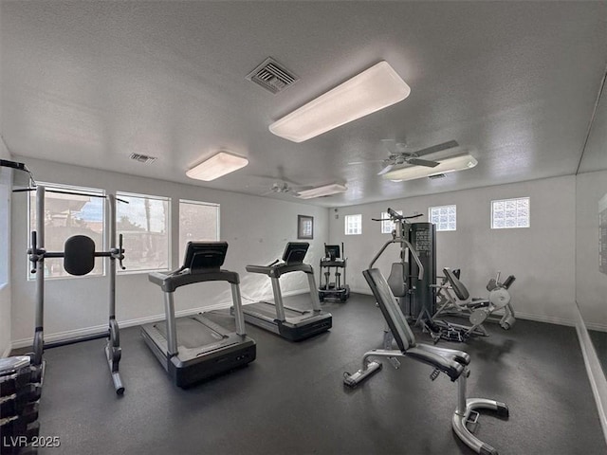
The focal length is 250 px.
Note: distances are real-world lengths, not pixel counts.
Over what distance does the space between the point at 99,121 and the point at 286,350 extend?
131 inches

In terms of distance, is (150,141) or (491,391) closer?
(491,391)

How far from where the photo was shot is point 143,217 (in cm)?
457

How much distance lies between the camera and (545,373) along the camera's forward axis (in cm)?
273

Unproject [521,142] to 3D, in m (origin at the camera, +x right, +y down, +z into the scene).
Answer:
(2.50, -0.97, 2.87)

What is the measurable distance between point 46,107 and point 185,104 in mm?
1186

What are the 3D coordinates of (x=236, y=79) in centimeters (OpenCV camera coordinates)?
(-47, -105, 177)

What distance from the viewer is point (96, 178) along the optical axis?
3.97 meters

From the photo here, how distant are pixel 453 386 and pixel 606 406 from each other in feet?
3.42

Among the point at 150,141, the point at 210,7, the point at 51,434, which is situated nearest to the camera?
the point at 210,7

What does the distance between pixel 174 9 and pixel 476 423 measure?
336cm

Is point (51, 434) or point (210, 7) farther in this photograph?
point (51, 434)

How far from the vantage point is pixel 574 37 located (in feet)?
4.55

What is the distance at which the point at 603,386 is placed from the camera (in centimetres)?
210

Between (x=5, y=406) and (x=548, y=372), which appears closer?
(x=5, y=406)

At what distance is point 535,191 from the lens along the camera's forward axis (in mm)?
4590

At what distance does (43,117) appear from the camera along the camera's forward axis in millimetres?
2293

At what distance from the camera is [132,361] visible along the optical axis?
302 cm

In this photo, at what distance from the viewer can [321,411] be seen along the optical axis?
2113 mm

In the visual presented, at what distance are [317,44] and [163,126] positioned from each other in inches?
71.3

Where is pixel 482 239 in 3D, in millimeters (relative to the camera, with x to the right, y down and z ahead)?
(3686, 244, 5156)

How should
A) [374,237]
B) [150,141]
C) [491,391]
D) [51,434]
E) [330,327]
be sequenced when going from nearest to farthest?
[51,434], [491,391], [150,141], [330,327], [374,237]

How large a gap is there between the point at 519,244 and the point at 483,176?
1579 mm
